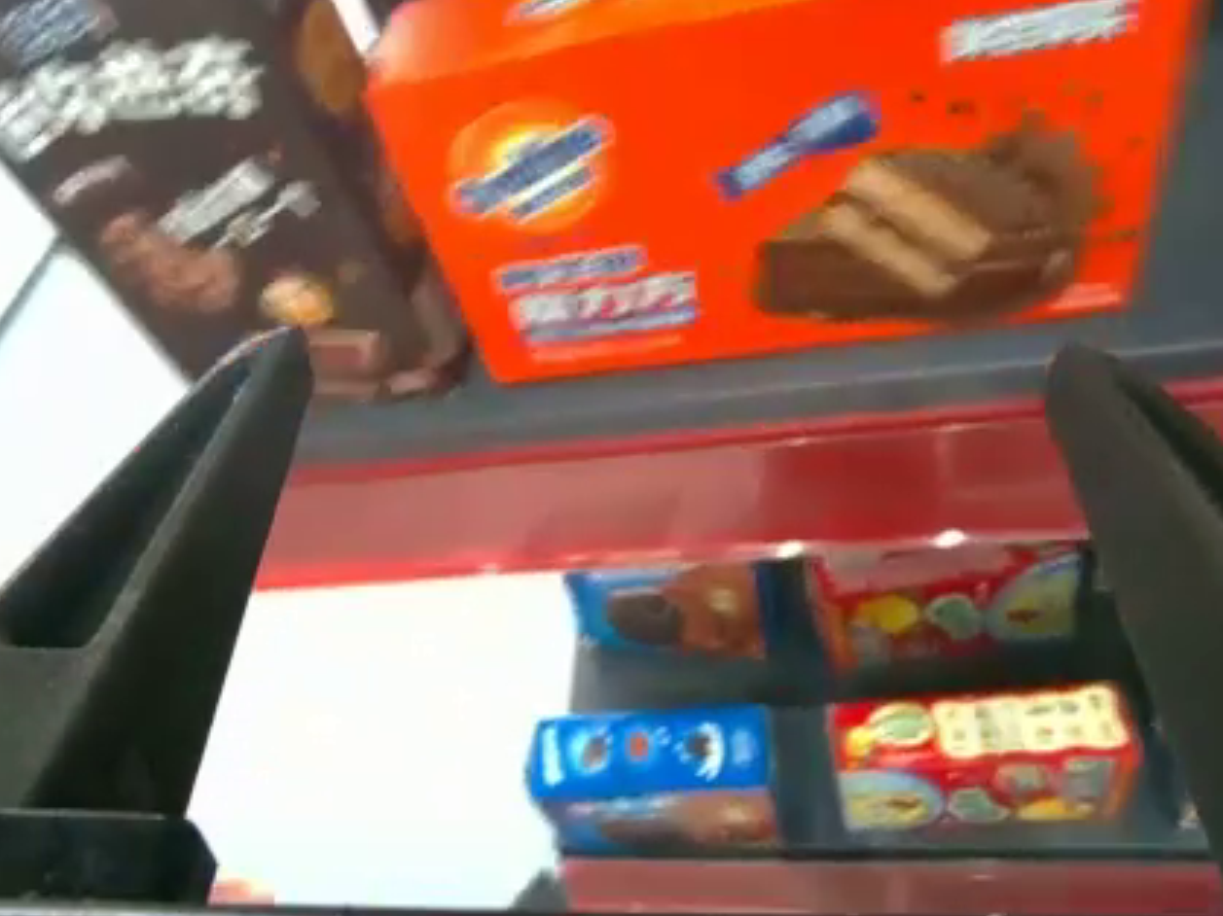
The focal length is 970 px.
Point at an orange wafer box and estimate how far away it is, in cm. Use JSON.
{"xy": [798, 135], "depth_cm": 20.9}
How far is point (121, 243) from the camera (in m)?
0.246
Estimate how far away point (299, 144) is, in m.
0.219
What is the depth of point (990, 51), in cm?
19.2
